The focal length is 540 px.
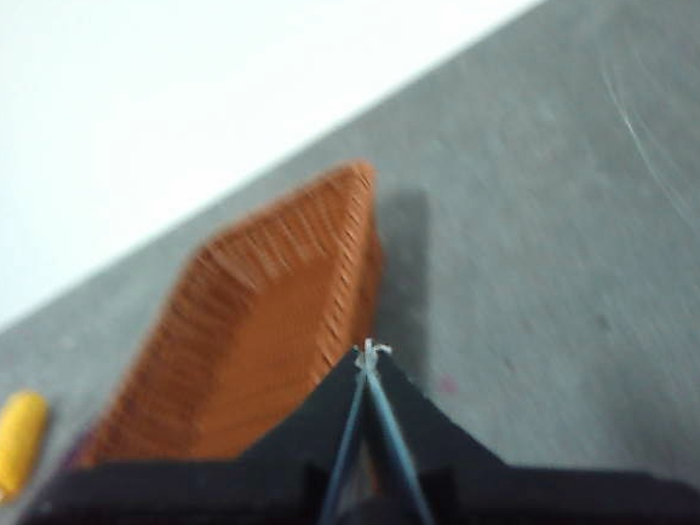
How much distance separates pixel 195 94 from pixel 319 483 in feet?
2.351

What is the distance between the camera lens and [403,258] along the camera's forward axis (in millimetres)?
427

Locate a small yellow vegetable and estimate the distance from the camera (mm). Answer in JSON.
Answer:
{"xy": [11, 446], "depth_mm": 530}

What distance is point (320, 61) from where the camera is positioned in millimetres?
685

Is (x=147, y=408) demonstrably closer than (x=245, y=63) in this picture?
Yes

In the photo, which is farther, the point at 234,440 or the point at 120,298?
the point at 120,298

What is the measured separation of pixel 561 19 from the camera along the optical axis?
594 mm

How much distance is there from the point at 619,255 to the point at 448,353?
112 millimetres

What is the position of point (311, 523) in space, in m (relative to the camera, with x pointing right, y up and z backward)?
(-0.004, -0.030, -0.064)

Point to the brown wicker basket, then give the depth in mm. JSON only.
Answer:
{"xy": [256, 330], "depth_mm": 446}

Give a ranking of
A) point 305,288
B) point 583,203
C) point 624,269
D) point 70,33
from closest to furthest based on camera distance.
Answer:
1. point 624,269
2. point 583,203
3. point 305,288
4. point 70,33

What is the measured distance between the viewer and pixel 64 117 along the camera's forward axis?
28.89 inches

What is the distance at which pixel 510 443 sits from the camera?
26.2 cm

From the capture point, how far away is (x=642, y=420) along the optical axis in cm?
23.4

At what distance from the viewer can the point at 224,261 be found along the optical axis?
19.50 inches

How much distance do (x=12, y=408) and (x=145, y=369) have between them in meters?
0.308

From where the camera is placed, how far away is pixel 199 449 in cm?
36.9

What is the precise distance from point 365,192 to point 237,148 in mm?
417

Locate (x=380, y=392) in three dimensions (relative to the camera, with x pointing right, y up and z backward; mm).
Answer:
(6, -25, -103)
